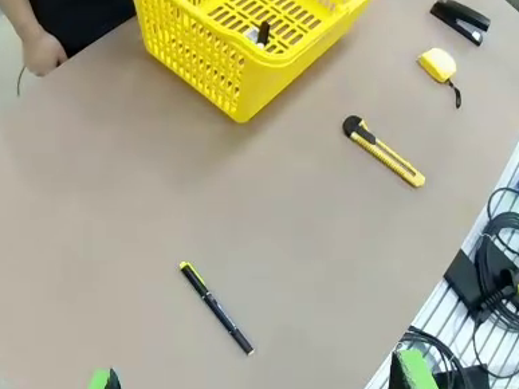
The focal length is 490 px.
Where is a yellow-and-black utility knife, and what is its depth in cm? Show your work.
Pixel: (354, 126)
Edge pixels: (345, 120), (423, 183)
Size in pixels = sqrt((423 - 345)**2 + (183 - 120)**2) = 100 px
Real size ~ 14.6 cm
Distance from the camera = focal length * real size / size in pixels = 490 * 14.6 / 100 = 71.5 cm
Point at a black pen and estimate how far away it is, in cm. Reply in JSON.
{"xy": [188, 270], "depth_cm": 56.3}
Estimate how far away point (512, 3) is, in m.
2.23
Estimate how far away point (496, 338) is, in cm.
75.4
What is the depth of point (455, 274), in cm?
77.4
